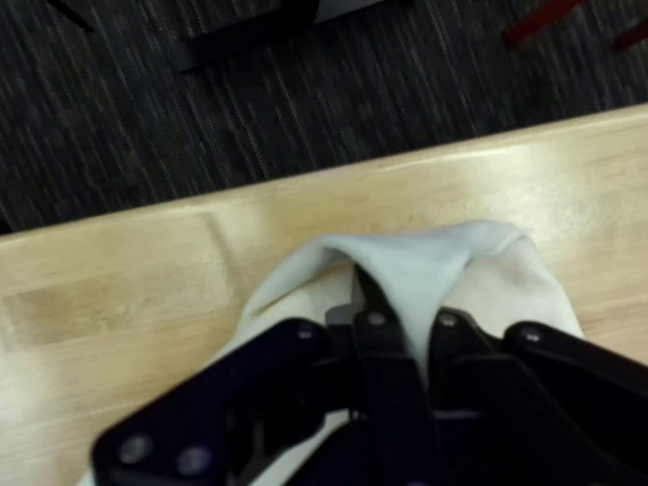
Q1. At what distance from the camera does the surface at (115,114) appear? Tell me briefly.
A1. The depth is 44.5 inches.

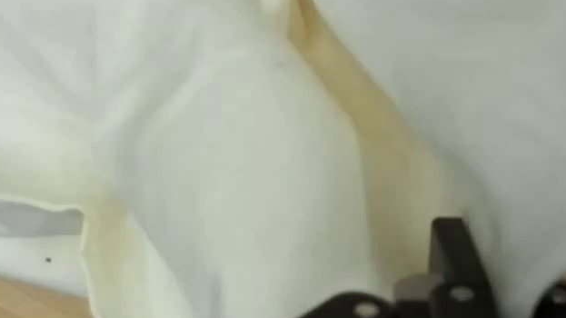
Q2. At what distance from the camera does the surface at (324,162) appear? Tell me briefly.
A2. The depth is 7.2 inches.

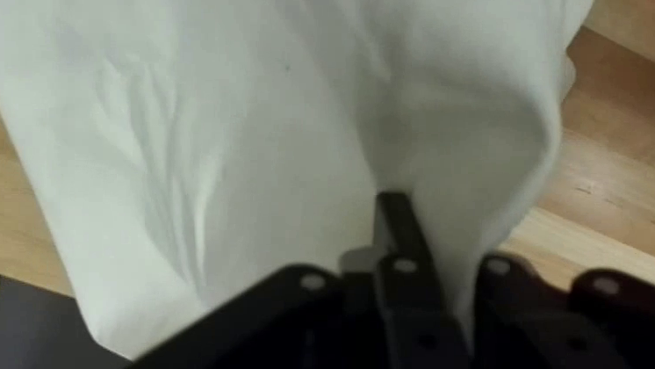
Q3. At what distance from the camera does the surface at (608,350) appear? Tell me briefly.
A3. The depth is 3.8 inches.

